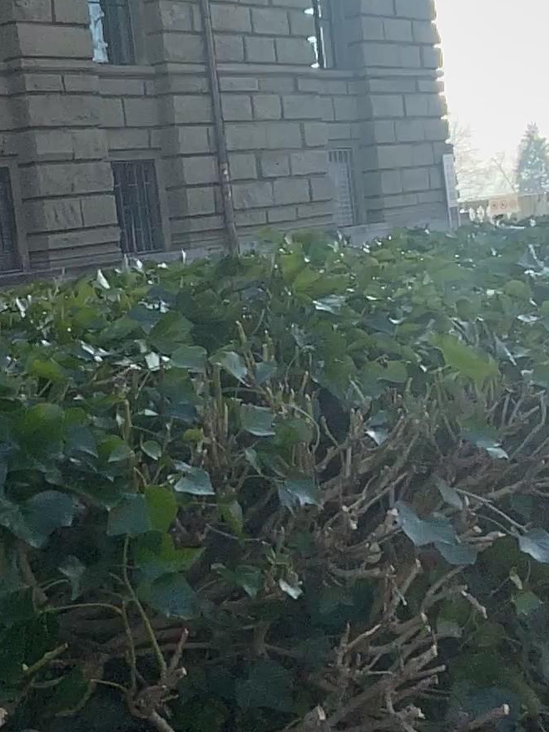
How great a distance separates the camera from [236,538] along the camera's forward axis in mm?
1257

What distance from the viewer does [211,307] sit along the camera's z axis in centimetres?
154

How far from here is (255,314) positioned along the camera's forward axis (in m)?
1.55

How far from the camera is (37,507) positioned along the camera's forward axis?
1.03 m

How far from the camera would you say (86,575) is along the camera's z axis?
108cm

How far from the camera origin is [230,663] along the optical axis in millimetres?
1442

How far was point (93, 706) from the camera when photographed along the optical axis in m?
1.28
